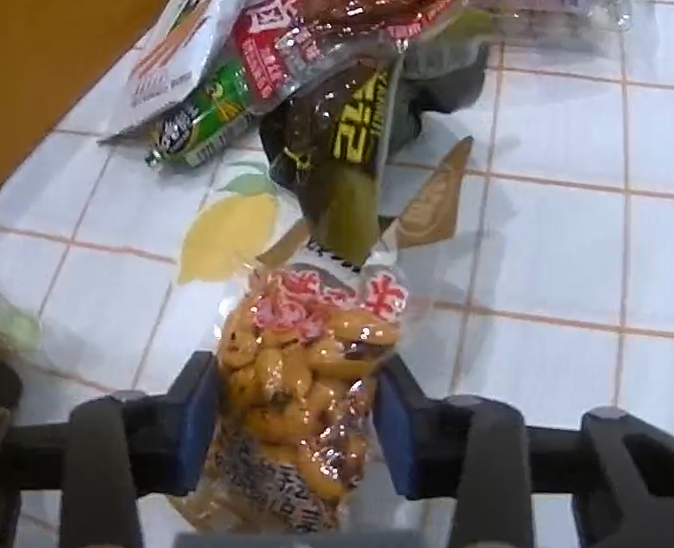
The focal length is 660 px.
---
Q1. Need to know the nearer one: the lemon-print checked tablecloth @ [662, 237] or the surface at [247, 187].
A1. The lemon-print checked tablecloth @ [662, 237].

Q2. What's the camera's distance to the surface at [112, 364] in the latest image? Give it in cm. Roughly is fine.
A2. 21cm.

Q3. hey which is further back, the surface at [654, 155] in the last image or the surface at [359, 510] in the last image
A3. The surface at [654, 155] in the last image.

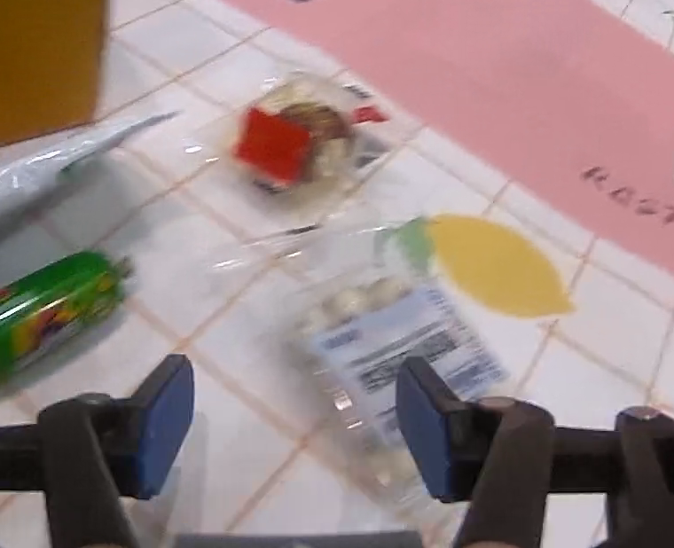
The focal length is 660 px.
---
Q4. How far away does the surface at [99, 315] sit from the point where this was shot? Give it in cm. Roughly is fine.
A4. 19cm.

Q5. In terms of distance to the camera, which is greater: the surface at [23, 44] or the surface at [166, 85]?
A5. The surface at [166, 85].

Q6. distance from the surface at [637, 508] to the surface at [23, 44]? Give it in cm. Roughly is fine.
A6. 22cm.

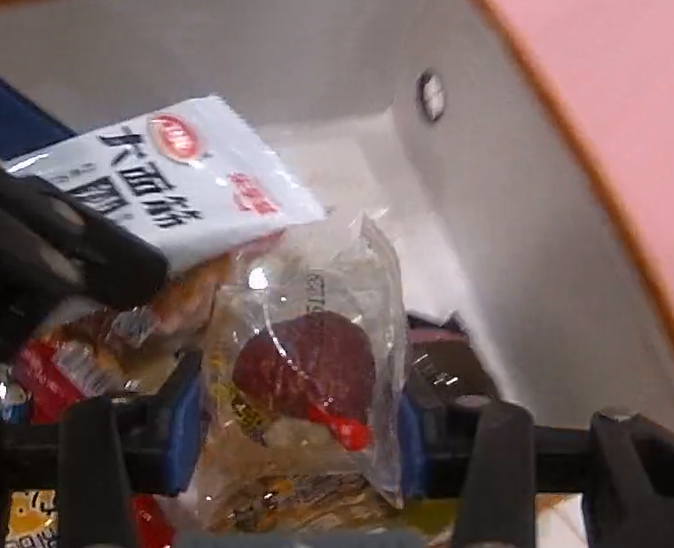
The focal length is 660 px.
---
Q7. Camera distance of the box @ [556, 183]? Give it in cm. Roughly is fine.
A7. 21cm.

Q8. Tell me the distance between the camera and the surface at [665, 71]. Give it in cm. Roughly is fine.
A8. 40cm.

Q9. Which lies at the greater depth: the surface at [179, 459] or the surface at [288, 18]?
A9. The surface at [288, 18].

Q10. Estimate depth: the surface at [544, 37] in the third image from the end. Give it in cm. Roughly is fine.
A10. 23cm.

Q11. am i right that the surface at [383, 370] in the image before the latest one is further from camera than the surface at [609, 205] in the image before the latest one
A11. Nope.

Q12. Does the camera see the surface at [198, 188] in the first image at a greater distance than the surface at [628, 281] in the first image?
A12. Yep.

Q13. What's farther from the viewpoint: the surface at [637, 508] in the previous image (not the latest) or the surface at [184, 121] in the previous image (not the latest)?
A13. The surface at [184, 121] in the previous image (not the latest).

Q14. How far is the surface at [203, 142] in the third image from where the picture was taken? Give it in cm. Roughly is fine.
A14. 19cm.

